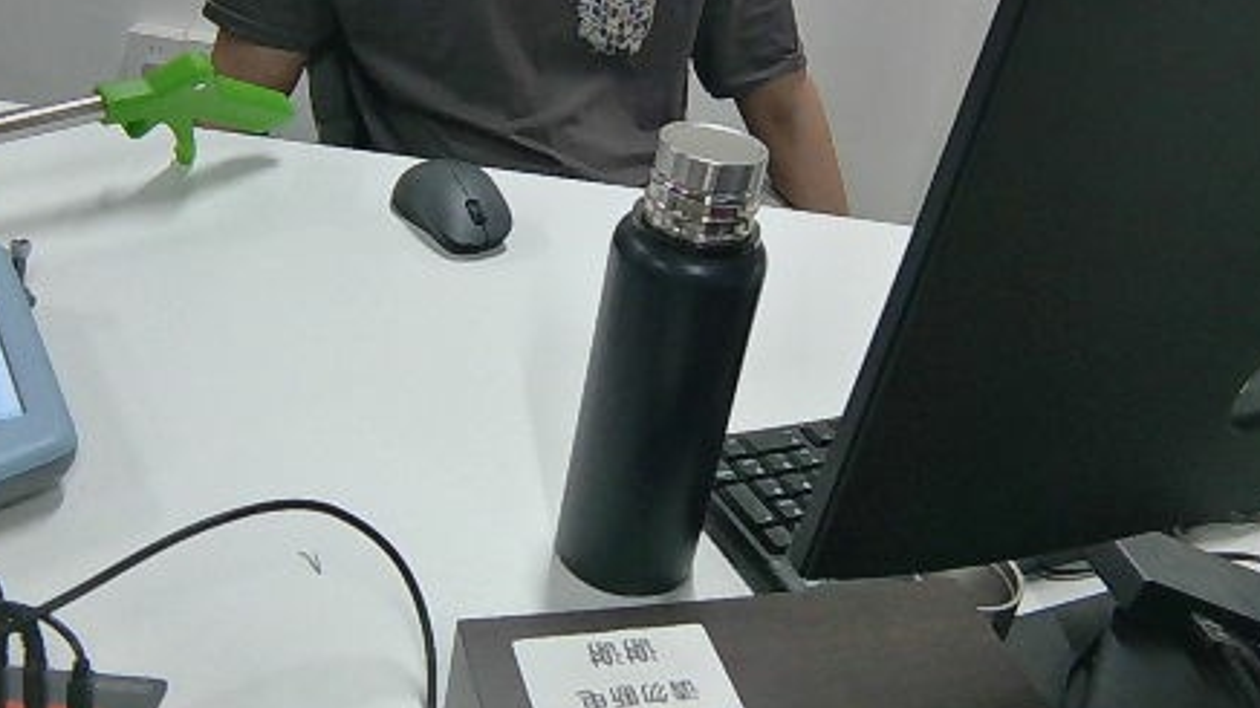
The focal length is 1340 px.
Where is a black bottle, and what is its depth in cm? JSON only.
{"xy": [683, 284], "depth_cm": 57.0}
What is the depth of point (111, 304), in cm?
78.5
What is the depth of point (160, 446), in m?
0.681
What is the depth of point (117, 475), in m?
0.658
